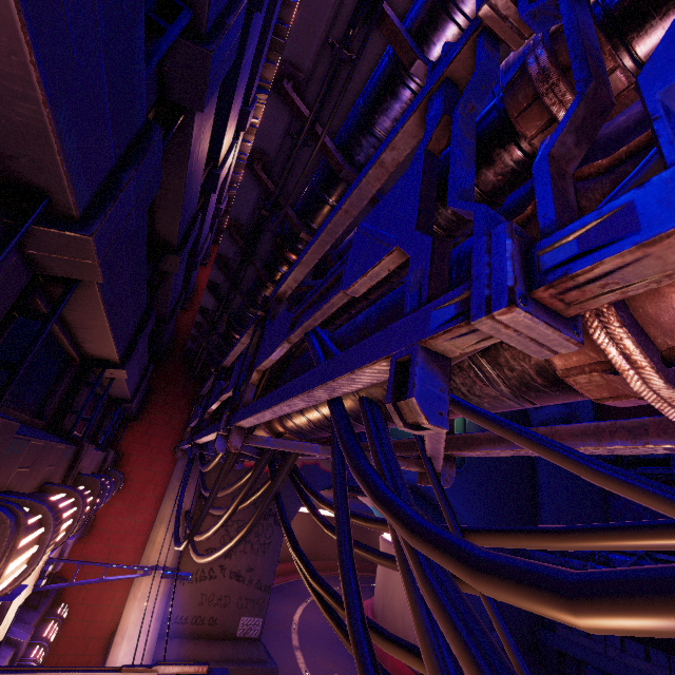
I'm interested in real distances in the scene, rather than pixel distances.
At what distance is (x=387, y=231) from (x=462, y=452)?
245 cm

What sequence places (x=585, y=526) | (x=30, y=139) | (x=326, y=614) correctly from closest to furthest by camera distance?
(x=585, y=526), (x=30, y=139), (x=326, y=614)

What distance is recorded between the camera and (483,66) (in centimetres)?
200

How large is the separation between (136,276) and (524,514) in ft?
87.0

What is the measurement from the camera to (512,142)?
238 centimetres

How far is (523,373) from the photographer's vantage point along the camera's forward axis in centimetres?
201

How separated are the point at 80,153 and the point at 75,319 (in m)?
3.11

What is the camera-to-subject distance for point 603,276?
0.93 m

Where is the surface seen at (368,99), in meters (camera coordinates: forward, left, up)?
(4.06, -0.37, 2.86)

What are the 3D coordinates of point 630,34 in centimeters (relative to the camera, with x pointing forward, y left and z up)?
(179, -155, 161)

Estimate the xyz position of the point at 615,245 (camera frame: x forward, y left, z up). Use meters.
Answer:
(0.87, -0.72, 0.24)

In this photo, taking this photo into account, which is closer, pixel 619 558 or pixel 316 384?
pixel 316 384

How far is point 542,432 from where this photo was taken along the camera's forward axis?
2.83 metres

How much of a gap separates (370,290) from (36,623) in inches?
577

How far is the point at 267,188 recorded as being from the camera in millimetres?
5828

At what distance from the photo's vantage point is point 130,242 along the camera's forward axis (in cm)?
443

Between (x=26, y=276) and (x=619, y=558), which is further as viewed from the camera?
(x=619, y=558)

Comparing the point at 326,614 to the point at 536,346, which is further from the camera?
the point at 326,614

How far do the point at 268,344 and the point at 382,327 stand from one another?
228 centimetres

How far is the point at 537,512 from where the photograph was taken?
2309 centimetres

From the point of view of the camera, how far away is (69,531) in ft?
15.9

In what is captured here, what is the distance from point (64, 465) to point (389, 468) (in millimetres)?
6119

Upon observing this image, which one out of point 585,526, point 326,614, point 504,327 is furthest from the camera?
point 326,614
